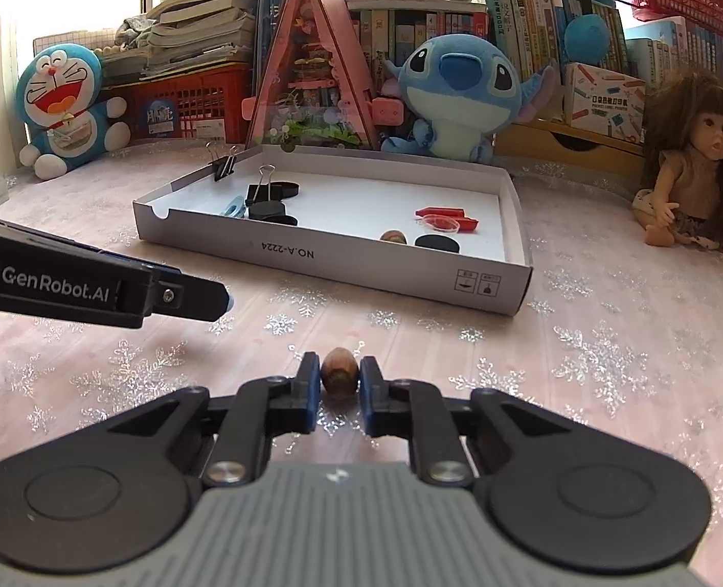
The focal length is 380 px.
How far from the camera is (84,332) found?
0.190 meters

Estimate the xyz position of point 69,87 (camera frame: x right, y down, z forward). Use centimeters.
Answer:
(-48.7, -34.1, 42.8)

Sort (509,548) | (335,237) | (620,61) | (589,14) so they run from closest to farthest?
1. (509,548)
2. (335,237)
3. (589,14)
4. (620,61)

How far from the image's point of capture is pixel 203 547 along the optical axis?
1.55 inches

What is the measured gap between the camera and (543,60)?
0.446 meters

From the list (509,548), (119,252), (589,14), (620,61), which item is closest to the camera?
(509,548)

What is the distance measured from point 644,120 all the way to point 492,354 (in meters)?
0.478

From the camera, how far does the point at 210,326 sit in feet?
0.673

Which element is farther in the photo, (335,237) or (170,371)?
(335,237)

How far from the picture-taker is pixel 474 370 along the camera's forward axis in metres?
0.189

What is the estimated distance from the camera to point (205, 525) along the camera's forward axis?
43 mm

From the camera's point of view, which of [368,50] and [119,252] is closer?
[119,252]

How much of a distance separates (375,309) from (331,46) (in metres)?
0.329

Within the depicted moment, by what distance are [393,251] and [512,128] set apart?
364 mm

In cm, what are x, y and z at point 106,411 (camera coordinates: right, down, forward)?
(-12.1, 5.9, 14.7)

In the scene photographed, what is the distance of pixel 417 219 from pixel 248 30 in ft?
1.386

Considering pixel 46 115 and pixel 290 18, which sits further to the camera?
pixel 46 115

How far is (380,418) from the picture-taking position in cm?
9.6

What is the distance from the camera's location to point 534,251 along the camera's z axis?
298 mm

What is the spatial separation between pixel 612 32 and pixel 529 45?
145mm

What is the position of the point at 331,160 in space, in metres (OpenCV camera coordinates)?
(-0.035, -0.157, 0.431)

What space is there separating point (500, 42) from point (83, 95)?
2.259 feet

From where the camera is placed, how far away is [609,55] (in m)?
0.395
